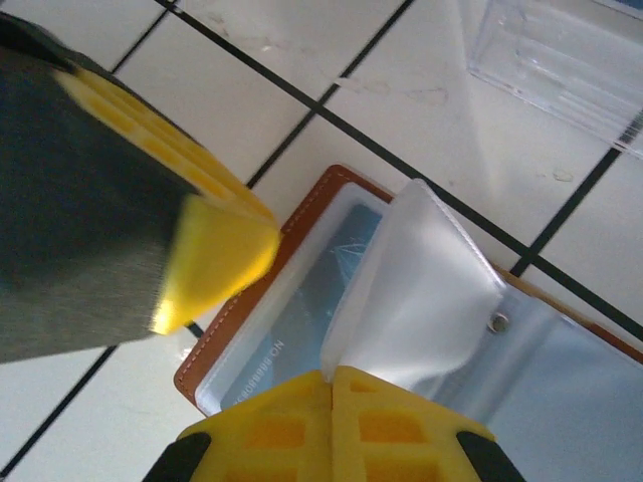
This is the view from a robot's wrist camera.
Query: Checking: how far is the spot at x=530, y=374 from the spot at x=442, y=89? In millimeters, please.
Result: around 107 mm
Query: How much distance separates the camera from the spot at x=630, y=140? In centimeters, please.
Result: around 13.4 cm
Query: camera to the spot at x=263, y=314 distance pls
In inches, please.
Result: around 5.9 in
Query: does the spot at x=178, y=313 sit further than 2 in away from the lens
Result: yes
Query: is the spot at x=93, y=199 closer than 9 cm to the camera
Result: yes
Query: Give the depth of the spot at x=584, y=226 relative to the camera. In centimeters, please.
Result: around 13.3 cm
